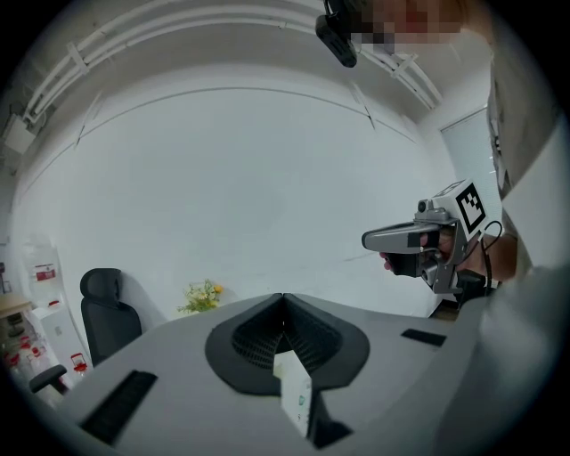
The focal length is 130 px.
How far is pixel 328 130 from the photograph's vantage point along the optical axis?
67.8 cm

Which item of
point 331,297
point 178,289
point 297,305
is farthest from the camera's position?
point 331,297

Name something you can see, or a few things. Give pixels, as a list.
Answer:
- pack (295,393)

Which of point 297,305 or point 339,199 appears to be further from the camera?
point 339,199

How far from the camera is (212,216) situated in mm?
513

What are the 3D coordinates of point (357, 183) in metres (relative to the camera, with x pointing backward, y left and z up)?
(-0.702, -0.420, 0.260)

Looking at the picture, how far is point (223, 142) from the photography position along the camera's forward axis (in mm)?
534

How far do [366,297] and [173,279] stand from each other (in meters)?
0.998

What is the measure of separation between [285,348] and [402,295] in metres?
0.942

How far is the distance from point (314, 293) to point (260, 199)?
0.501 metres

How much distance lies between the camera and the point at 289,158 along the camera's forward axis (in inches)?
23.88

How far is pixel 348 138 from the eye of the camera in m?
0.714

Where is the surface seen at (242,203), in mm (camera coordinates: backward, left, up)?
(-546, 178, 106)

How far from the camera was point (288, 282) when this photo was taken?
0.572 metres

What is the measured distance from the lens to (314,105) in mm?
671

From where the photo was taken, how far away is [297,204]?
1.982 ft

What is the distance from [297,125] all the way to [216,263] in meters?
0.799
